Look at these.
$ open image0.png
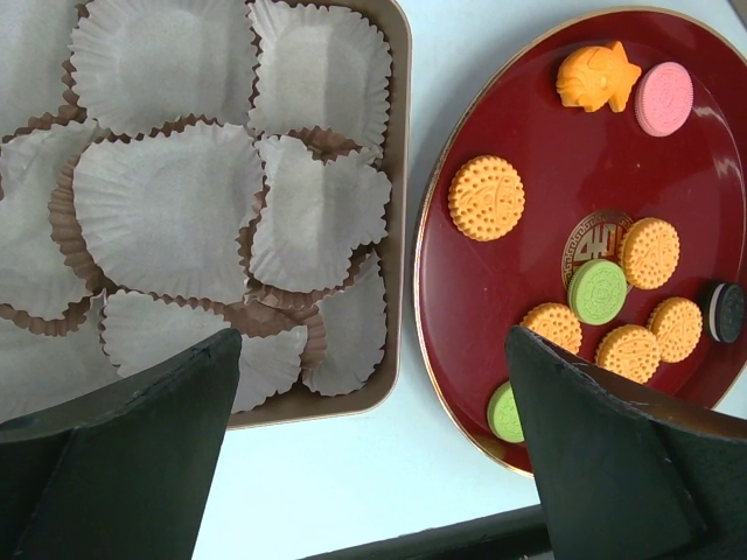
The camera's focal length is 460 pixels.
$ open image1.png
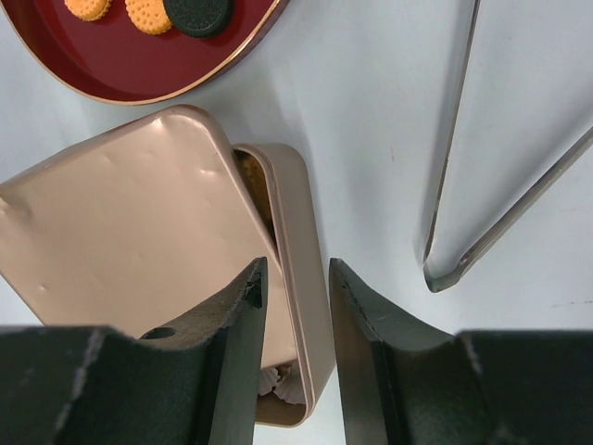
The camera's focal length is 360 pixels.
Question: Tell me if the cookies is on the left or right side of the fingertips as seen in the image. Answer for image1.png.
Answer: Left

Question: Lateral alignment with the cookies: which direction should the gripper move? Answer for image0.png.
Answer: Right

